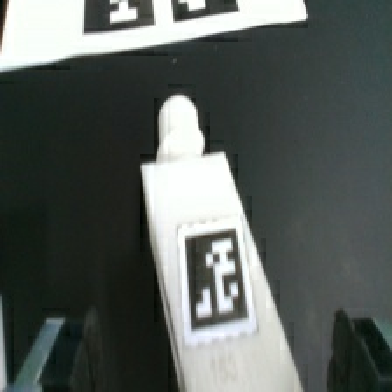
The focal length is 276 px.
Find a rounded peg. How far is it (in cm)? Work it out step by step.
Location: (179, 119)
Edge pixels: (158, 127), (198, 127)
Span in the image = 198 - 158 = 40 px
True span ≈ 2.1 cm
Depth = focal length · true span / span in the image = 276 · 2.1 / 40 = 14.5 cm
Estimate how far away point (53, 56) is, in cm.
18.2
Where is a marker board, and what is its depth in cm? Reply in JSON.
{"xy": [158, 27], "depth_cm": 19.6}
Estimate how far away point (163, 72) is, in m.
0.18
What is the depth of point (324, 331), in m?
0.13
